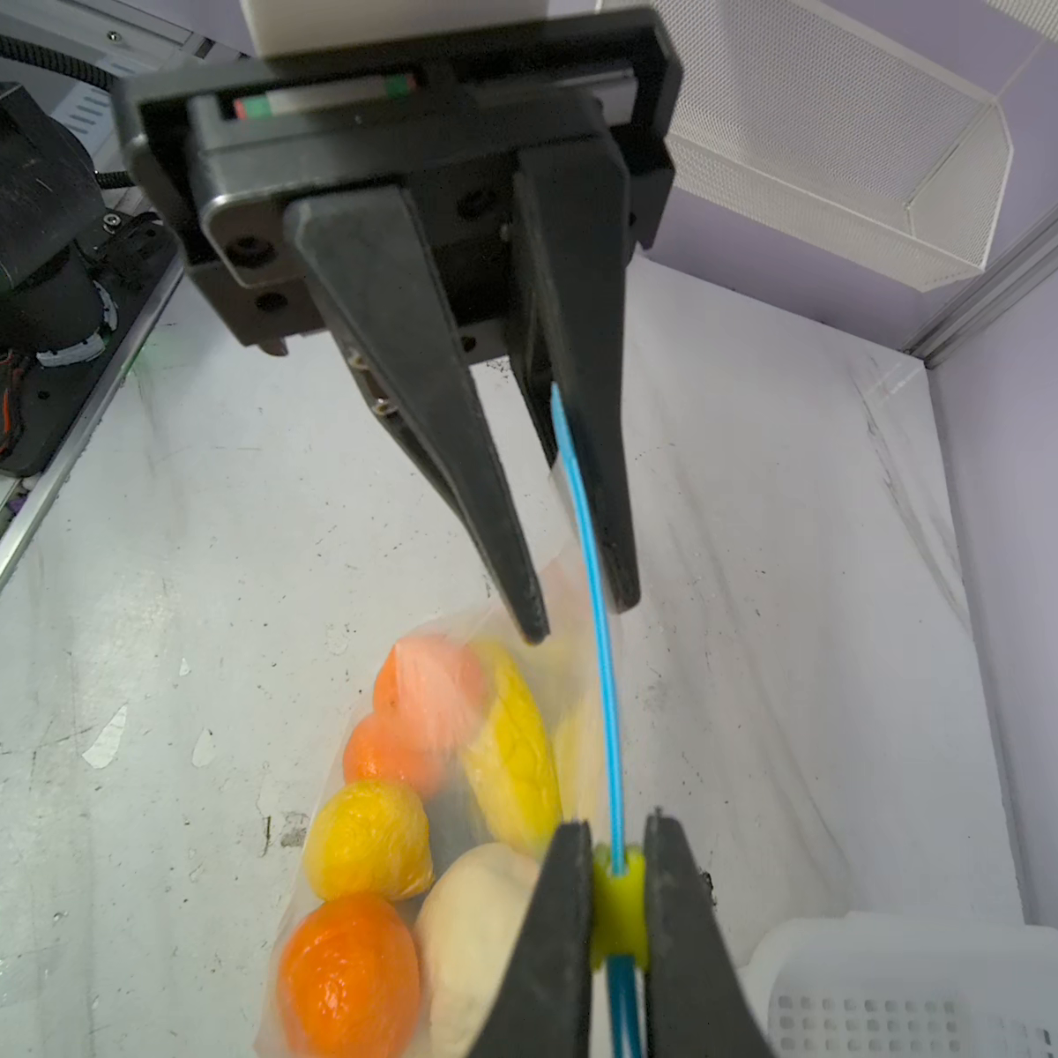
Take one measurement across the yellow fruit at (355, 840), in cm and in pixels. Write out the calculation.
Physical span ≈ 5.4 cm
Edge pixels: (306, 841), (428, 839)
Span in pixels = sqrt((428 - 306)^2 + (841 - 839)^2) = 122 px
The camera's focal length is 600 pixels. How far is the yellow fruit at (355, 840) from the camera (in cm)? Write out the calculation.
Distance = focal length * physical span / span in pixels = 600 * 5.4 / 122 = 26.6 cm
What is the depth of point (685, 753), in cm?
41.8
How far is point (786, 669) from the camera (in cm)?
47.2
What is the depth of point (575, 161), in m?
0.111
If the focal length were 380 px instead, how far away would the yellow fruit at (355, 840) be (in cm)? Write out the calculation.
Distance = focal length * physical span / span in pixels = 380 * 5.4 / 122 = 16.8 cm
